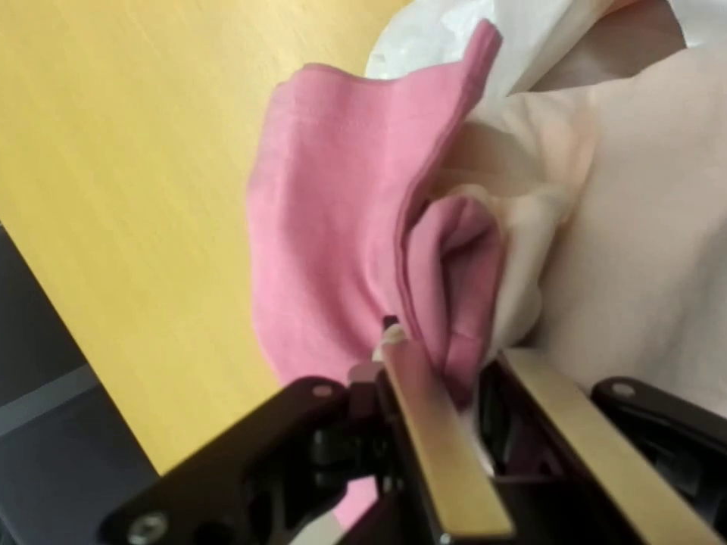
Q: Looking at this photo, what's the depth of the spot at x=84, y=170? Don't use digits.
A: Six hundred twenty-seven millimetres.
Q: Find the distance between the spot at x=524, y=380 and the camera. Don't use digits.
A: One hundred thirty-two millimetres.
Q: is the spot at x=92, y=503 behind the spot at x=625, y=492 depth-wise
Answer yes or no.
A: Yes.
